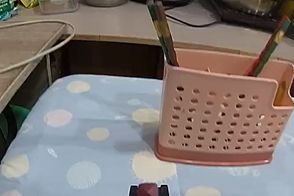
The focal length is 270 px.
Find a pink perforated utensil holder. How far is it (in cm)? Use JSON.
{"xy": [224, 112], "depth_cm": 32.4}
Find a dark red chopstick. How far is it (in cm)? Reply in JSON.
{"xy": [148, 194], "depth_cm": 11.3}
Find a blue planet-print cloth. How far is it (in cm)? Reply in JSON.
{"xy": [78, 172], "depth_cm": 34.9}
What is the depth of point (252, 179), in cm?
36.0
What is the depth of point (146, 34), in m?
0.66
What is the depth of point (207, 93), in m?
0.31
